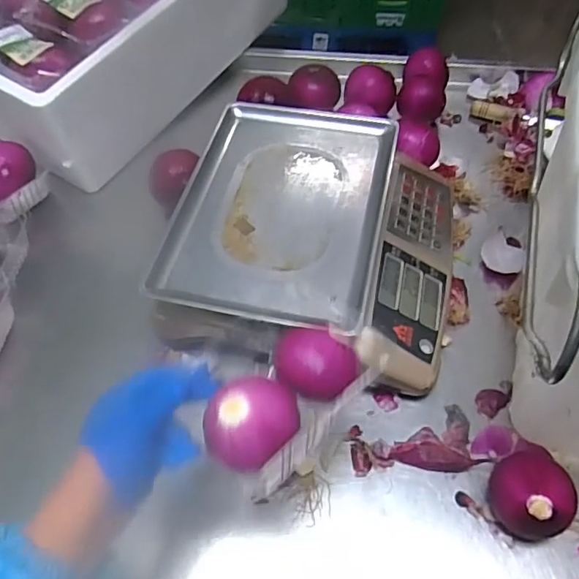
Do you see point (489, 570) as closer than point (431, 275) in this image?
Yes

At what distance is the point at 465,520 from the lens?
1.749 feet

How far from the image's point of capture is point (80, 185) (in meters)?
0.805

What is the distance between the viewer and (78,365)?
66.2 cm

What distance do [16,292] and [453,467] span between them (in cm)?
59.3

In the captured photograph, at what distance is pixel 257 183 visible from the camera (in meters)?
0.665

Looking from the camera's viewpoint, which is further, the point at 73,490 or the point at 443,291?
the point at 443,291

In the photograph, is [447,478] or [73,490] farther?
[447,478]

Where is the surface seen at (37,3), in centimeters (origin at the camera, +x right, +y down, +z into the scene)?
(-35.0, -39.8, 73.2)

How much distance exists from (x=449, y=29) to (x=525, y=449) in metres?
1.994

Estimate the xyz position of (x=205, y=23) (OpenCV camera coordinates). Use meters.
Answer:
(-0.128, -0.406, 0.803)

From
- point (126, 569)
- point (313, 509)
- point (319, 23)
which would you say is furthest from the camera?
point (319, 23)

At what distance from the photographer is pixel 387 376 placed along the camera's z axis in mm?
565

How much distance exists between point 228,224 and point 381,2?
1661 mm

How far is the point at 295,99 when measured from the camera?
859 mm

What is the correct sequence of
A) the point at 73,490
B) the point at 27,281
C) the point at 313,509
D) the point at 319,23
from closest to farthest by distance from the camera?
the point at 73,490 < the point at 313,509 < the point at 27,281 < the point at 319,23

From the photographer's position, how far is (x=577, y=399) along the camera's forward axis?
1.544ft

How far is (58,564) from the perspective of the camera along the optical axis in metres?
0.328

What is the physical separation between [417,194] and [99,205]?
0.476 m

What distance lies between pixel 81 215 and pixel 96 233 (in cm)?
4.8

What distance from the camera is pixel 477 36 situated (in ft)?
6.661

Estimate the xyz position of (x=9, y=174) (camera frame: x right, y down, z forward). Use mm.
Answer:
(-390, -160, 733)

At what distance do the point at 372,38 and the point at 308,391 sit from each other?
6.346 feet
